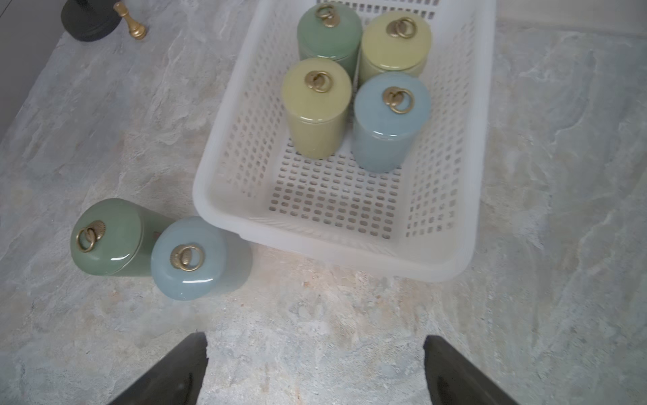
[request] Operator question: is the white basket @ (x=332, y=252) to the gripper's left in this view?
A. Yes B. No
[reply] B. No
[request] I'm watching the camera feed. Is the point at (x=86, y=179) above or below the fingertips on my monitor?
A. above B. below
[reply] A. above
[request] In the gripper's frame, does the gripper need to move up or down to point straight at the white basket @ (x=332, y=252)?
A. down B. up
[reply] A. down
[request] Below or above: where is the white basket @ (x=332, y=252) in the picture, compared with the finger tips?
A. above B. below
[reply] A. above
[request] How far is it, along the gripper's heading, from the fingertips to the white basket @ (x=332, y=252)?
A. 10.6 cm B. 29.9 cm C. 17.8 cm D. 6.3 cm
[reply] A. 10.6 cm
